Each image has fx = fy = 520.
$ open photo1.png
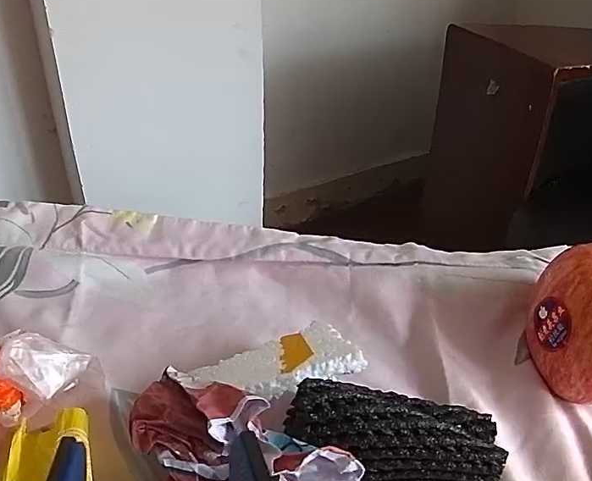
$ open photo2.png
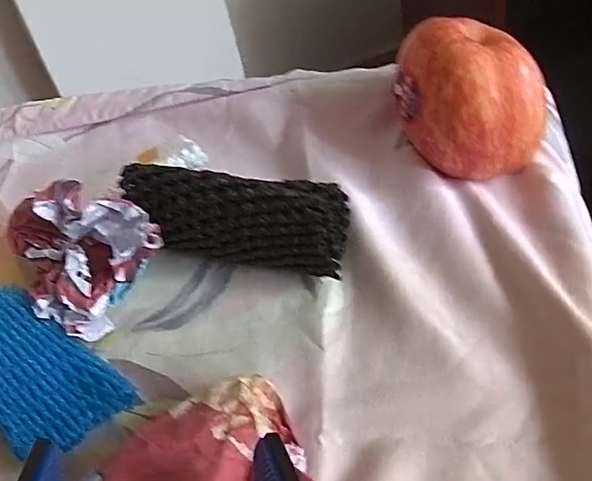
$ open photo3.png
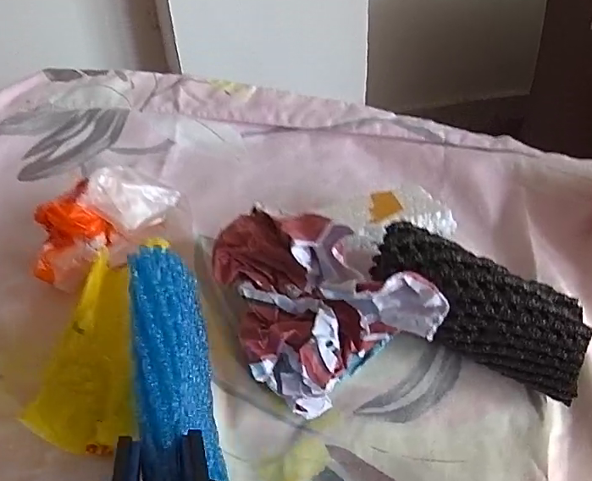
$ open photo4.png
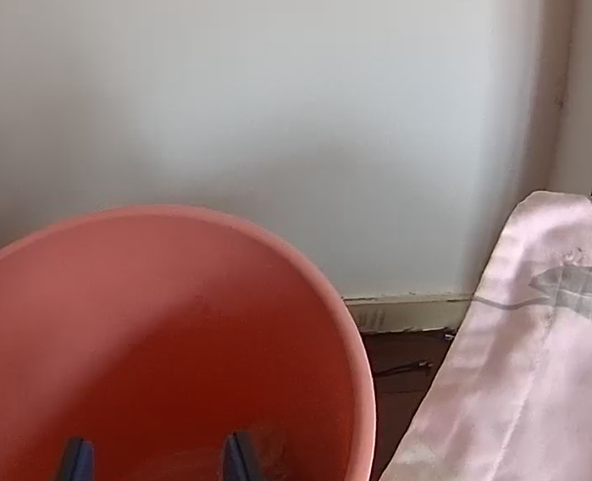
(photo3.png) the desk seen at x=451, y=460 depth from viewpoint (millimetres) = 179
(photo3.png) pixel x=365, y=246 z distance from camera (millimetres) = 195
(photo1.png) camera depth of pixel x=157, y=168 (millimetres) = 667
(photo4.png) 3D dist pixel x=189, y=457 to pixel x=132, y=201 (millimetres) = 401
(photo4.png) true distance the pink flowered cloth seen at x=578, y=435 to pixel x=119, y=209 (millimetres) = 238
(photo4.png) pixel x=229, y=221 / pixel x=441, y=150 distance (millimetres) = 439
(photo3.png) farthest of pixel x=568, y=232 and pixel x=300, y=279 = pixel x=568, y=232
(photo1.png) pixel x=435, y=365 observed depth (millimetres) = 261
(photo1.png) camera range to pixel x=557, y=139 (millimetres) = 665
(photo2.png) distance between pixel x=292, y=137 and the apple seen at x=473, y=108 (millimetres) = 108
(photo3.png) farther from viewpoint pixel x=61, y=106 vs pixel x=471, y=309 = pixel x=61, y=106
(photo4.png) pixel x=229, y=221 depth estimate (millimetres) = 235
